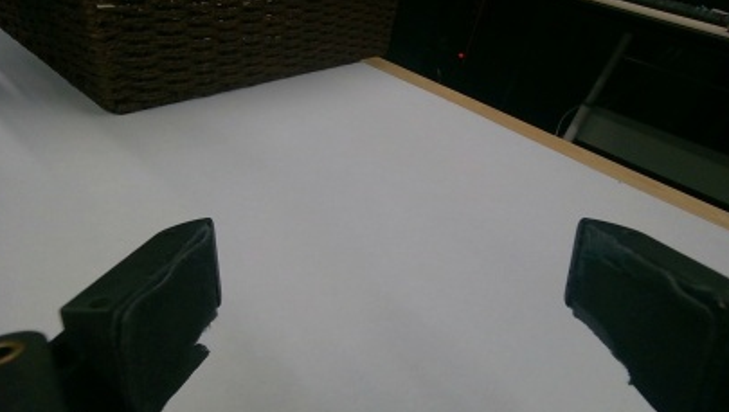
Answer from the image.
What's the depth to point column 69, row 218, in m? It's roughly 0.213 metres from the lens.
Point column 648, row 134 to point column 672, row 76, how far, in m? roughly 0.205 metres
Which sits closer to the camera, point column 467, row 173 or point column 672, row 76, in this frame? The nearer one is point column 467, row 173.
